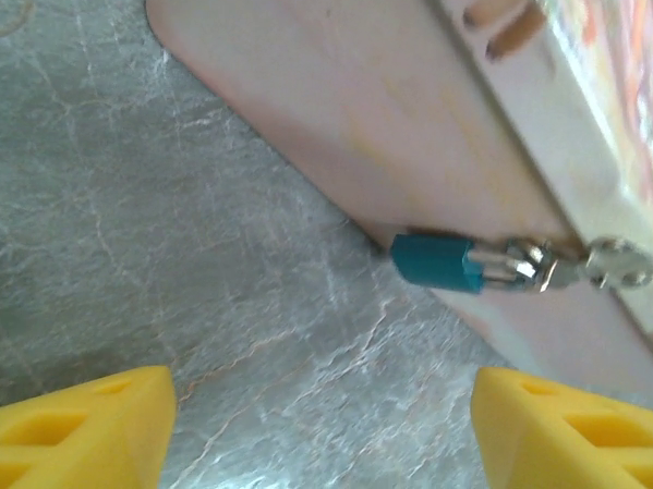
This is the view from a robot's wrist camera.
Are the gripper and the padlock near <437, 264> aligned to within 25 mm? No.
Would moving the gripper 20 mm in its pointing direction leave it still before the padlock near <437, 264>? Yes.
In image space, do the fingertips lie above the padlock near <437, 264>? No.
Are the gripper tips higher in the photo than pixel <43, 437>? Yes.
